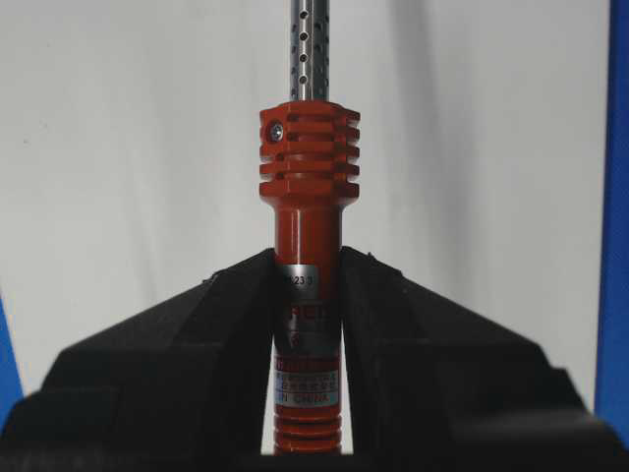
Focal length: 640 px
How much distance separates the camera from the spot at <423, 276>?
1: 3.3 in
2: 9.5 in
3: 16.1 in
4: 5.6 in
2: 9.5 in
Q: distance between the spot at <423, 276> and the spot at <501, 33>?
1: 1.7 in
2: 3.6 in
2: 3.6 in
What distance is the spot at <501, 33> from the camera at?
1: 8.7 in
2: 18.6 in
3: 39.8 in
1: 8.7 in
